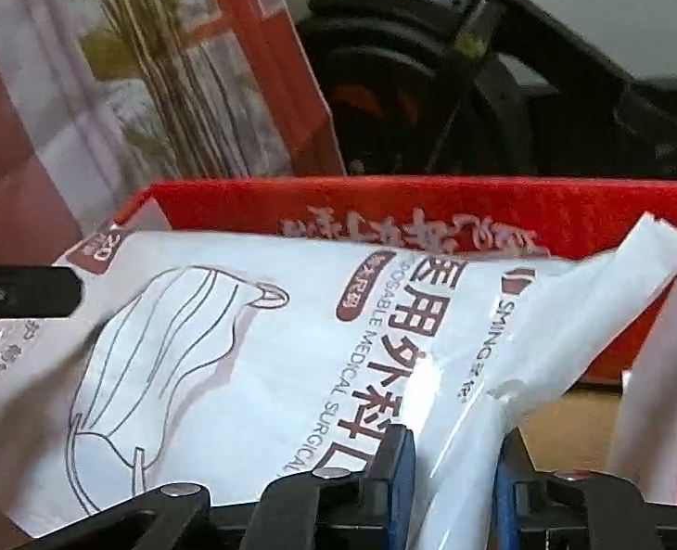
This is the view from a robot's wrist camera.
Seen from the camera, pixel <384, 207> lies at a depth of 311 millimeters.
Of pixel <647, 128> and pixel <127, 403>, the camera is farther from pixel <647, 128>.
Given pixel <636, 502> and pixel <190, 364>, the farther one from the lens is pixel <190, 364>.
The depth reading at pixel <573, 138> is 867 millimeters.
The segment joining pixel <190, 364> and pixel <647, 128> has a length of 541 millimeters.
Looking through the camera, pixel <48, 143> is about 580 millimeters away.
